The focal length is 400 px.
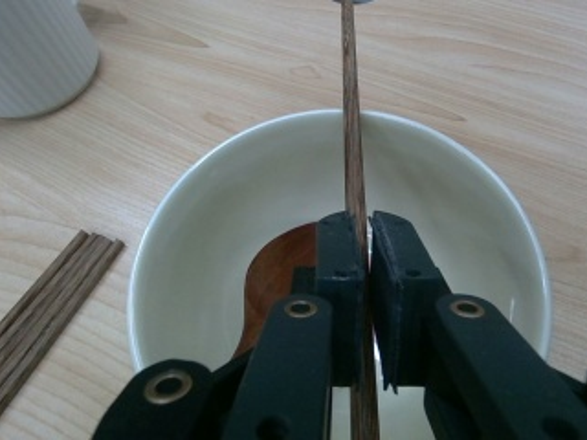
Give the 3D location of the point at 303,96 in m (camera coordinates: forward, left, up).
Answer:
(0.244, -0.007, 0.076)

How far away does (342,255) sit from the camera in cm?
8.4

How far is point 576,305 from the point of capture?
0.544ft

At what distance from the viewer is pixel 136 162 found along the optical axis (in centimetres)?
23.3

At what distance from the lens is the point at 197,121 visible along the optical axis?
243 mm

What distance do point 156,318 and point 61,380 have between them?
3.59 inches

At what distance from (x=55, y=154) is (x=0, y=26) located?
67 mm

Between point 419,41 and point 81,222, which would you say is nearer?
point 81,222

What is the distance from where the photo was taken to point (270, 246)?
0.528 ft

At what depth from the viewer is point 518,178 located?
199 mm

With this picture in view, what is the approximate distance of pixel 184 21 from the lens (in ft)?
0.958

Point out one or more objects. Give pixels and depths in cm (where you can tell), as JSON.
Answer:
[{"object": "thin dark wooden chopstick", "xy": [349, 110]}, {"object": "small white ceramic bowl", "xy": [215, 197], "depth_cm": 14.6}]

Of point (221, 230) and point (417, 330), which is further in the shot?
point (221, 230)

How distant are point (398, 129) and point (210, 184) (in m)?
0.069

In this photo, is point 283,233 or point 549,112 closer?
point 283,233

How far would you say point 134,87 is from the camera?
0.865 ft

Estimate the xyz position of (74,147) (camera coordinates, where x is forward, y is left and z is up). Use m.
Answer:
(0.244, 0.128, 0.043)

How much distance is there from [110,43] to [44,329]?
0.657 feet
